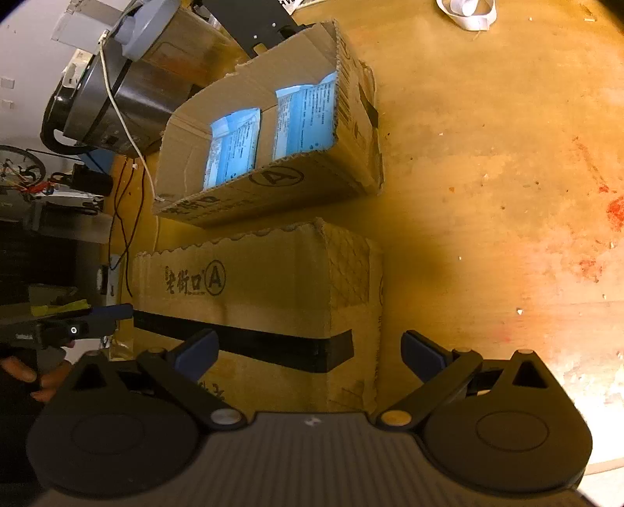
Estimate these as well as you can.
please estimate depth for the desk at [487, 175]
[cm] 17 centimeters.
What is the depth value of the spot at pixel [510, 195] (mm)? Approximately 160 millimeters.
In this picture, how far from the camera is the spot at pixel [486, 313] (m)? Looks like 0.16 meters.
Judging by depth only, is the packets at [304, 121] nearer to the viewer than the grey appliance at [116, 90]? Yep.
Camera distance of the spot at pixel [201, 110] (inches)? Looks like 11 inches.
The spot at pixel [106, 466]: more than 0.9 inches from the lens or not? Yep.
